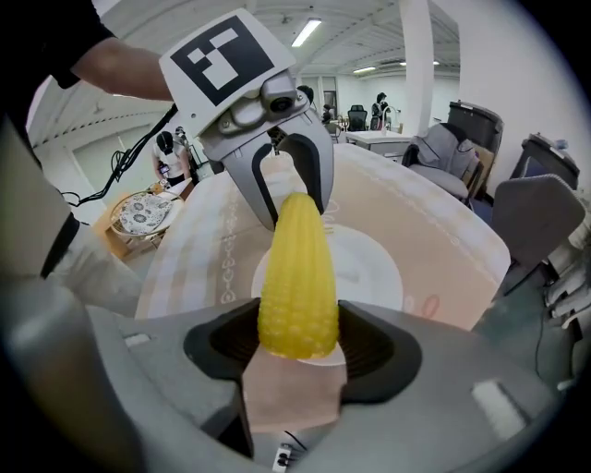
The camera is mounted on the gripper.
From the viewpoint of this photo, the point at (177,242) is 229 mm away.
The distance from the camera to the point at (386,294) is 117 mm.
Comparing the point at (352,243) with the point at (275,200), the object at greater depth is the point at (275,200).
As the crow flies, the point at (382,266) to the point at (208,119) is 213 mm.
